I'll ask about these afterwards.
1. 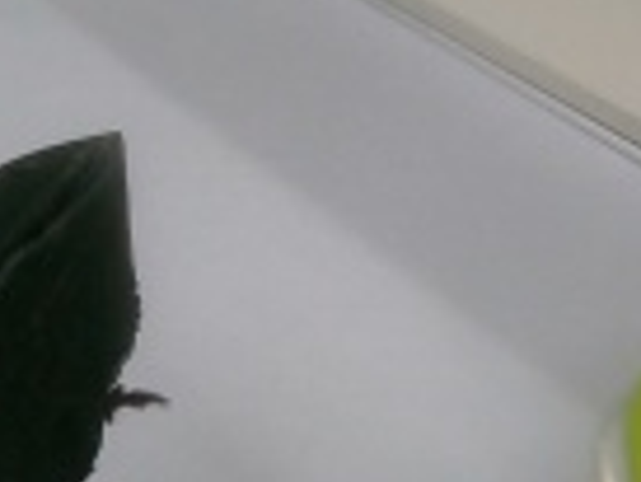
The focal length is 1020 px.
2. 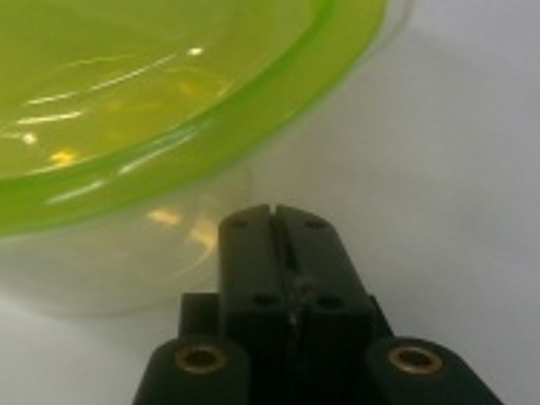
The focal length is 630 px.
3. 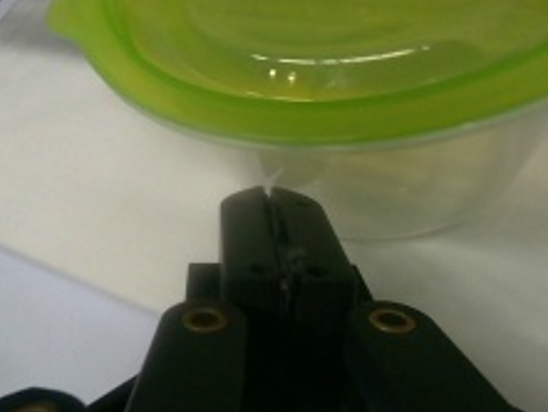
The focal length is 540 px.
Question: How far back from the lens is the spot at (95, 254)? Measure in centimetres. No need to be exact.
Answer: About 15 centimeters.

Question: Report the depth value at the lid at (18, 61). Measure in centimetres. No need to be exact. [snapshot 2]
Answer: About 16 centimeters.

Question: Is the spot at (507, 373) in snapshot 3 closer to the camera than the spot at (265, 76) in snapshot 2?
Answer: Yes.

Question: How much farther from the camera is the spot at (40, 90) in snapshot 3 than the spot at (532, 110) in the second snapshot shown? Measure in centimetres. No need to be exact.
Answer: 4 centimeters.

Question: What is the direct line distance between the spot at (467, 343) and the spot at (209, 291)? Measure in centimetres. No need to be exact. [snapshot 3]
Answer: About 6 centimeters.

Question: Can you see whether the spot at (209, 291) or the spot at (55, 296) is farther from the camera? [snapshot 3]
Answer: The spot at (55, 296).

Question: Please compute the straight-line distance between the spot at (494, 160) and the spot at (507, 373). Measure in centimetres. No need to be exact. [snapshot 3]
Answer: About 5 centimeters.

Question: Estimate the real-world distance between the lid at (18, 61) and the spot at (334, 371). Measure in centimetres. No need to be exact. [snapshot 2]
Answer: About 13 centimeters.

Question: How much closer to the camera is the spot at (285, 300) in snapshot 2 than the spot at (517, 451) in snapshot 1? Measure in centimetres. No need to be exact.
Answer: 15 centimeters.

